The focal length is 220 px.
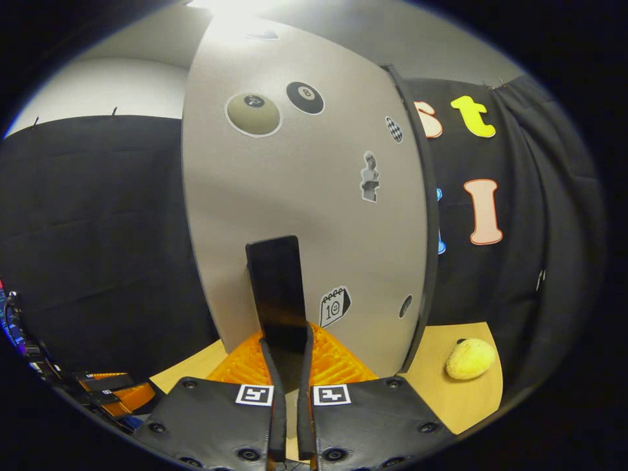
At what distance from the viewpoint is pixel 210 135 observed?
0.100m

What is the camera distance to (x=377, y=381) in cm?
6.5

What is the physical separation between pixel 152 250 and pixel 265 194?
76.4 centimetres

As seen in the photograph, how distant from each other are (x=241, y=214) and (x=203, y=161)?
0.042 metres

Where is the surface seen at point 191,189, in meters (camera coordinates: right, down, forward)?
(-0.065, -0.029, 0.096)

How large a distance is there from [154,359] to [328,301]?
979mm

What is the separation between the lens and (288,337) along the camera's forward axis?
120mm

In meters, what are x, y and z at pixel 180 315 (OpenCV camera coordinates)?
(-0.556, 0.386, 0.690)

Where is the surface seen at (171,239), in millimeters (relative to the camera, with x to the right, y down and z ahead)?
(-551, 13, 679)

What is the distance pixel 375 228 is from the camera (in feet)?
0.670

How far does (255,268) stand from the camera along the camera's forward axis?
107 mm

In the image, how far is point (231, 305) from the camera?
11.3cm

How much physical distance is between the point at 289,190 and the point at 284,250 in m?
0.048

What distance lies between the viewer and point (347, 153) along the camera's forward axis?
17.7cm

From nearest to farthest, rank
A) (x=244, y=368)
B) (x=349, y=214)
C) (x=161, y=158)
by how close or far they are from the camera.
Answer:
1. (x=244, y=368)
2. (x=349, y=214)
3. (x=161, y=158)

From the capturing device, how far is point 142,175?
1.838 ft

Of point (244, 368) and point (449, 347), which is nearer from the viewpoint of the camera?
point (244, 368)

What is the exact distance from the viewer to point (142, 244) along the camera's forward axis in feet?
1.920

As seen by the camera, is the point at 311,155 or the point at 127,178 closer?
the point at 311,155

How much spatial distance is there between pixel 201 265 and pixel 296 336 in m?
0.078

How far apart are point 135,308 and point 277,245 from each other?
85.0cm

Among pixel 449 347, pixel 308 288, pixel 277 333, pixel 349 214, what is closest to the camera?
pixel 277 333

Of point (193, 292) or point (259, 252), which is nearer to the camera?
point (259, 252)
